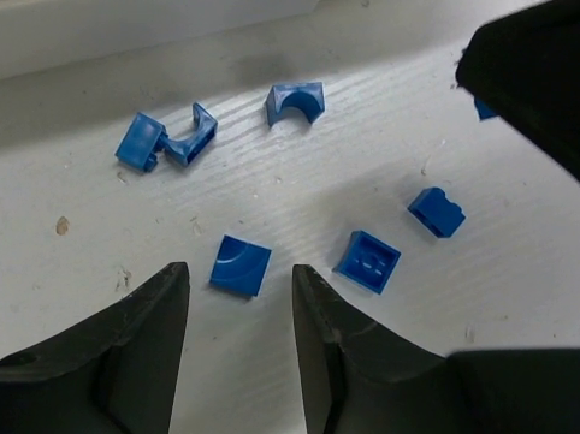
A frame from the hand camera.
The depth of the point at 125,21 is 13 centimetres.
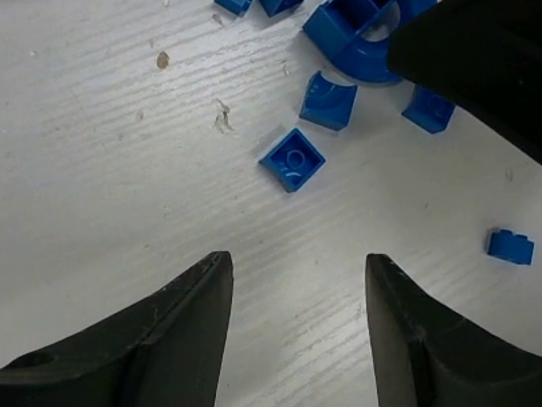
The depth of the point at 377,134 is 20 centimetres.
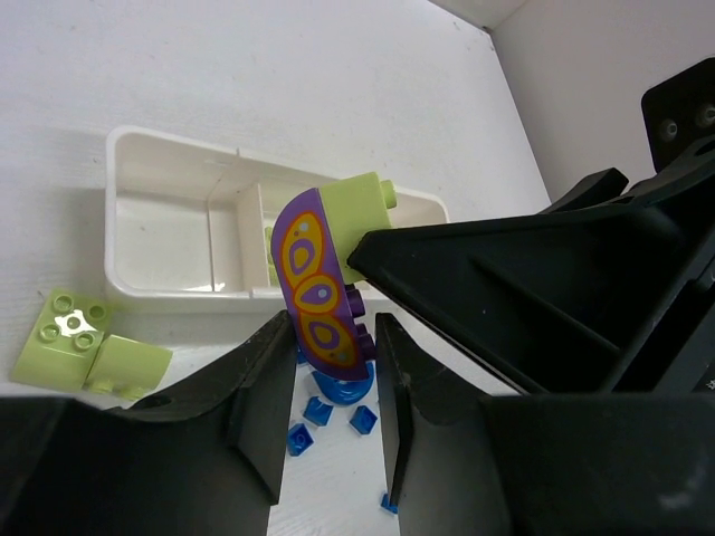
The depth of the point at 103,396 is 24 centimetres.
